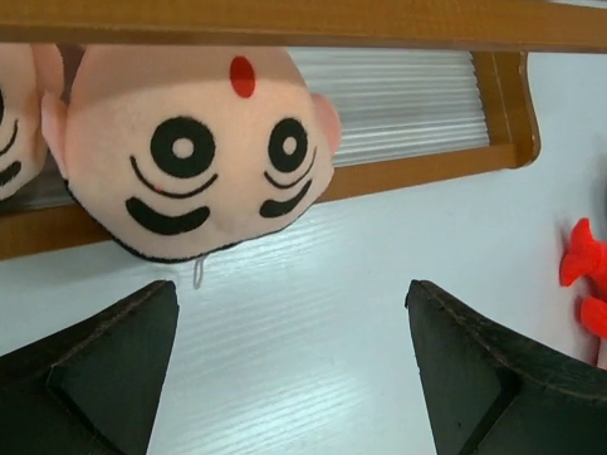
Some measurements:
Prompt: is pixel (24, 275) behind pixel (274, 35) depth-wise
Return a boolean.
Response: true

Prompt: Figure out whether the shelf @ (283, 1) or pixel (79, 399) is nearer the camera.
Response: pixel (79, 399)

Prompt: In three-dimensional space, how far apart are pixel (79, 399) and the shelf @ (283, 1)? [centimeters] No need to be exact. Digits only.
Response: 11

Prompt: Report the depth value at pixel (123, 255). [centimeters] No need to be exact. Digits only.
Response: 26

